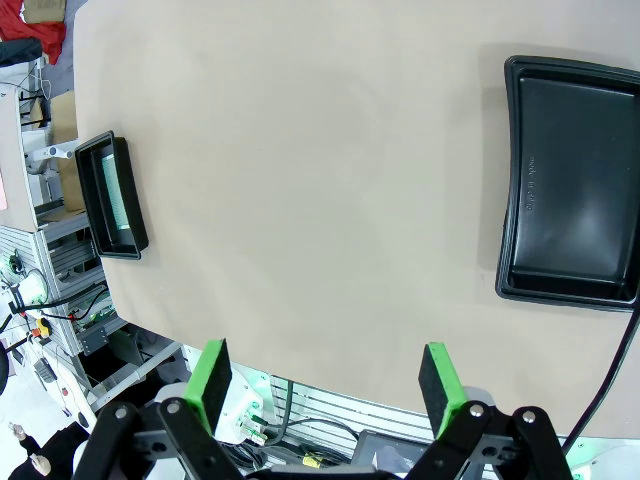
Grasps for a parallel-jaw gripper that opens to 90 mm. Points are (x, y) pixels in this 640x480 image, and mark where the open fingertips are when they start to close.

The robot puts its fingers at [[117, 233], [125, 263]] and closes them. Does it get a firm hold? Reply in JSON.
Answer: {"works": true}

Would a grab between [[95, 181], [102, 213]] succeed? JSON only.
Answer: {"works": false, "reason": "too_narrow"}

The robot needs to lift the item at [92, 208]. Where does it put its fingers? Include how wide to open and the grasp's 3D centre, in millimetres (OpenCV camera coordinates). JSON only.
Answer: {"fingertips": [[123, 231], [130, 266]], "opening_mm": 59, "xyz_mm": [-311, 0, 514]}

